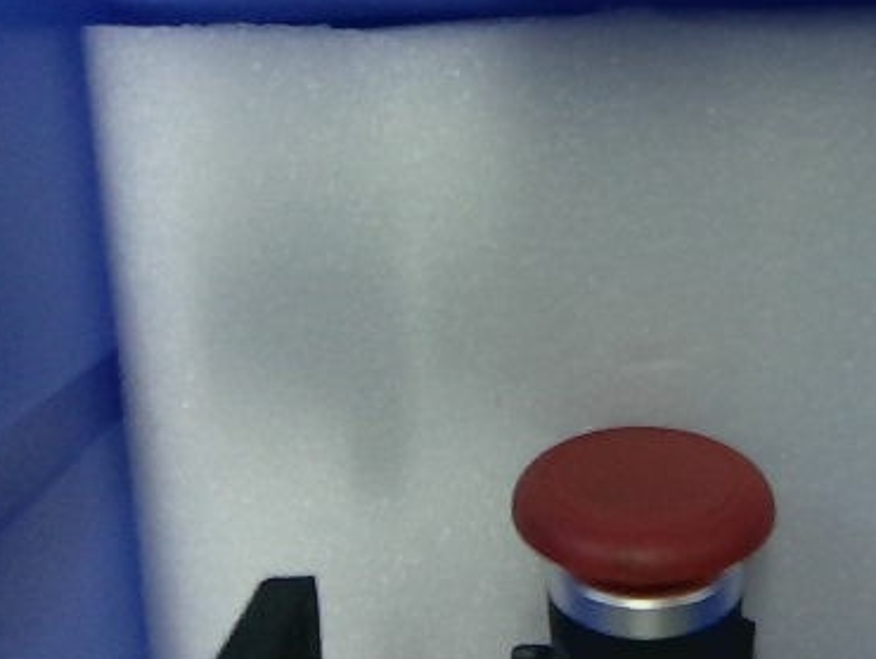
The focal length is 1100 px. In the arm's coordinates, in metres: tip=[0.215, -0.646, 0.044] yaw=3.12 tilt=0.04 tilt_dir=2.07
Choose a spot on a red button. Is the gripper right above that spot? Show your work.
Red button: pixel (645, 515)
Spot straight below the gripper: (664, 597)
Gap right in the image: about -0.003 m
Gap up in the image: about 0.015 m
Image right, in the arm's axes = (cos(yaw), sin(yaw)) = (cos(3.12), sin(3.12)) = (-1.000, 0.022)
Image up, in the arm's axes = (-sin(yaw), cos(yaw)) = (-0.022, -1.000)
Move = gap right * image right + gap up * image up = -0.003 * (-1.000, 0.022) + 0.015 * (-0.022, -1.000) = (0.003, -0.015) m
Target = tip + move = (0.215, -0.646) + (0.003, -0.015) = (0.218, -0.661) m
Distance to move = sqrt(0.003^2 + (-0.015)^2) = 0.015 m
Lined up (within 0.02 m)? 0.015 < 0.02, so yes
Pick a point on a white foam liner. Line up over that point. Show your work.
White foam liner: pixel (645, 202)
Spot straight below the gripper: (664, 597)
Gap right in the image: about -0.001 m
Gap up in the image: about 0.055 m
Image right, in the arm's axes = (cos(yaw), sin(yaw)) = (cos(3.12), sin(3.12)) = (-1.000, 0.022)
Image up, in the arm's axes = (-sin(yaw), cos(yaw)) = (-0.022, -1.000)
Move = gap right * image right + gap up * image up = -0.001 * (-1.000, 0.022) + 0.055 * (-0.022, -1.000) = (0.000, -0.055) m
Target = tip + move = (0.215, -0.646) + (0.000, -0.055) = (0.215, -0.701) m
Distance to move = sqrt(0.000^2 + (-0.055)^2) = 0.055 m
Lined up to begin with (within 0.02 m)? 0.055 >= 0.02, so no
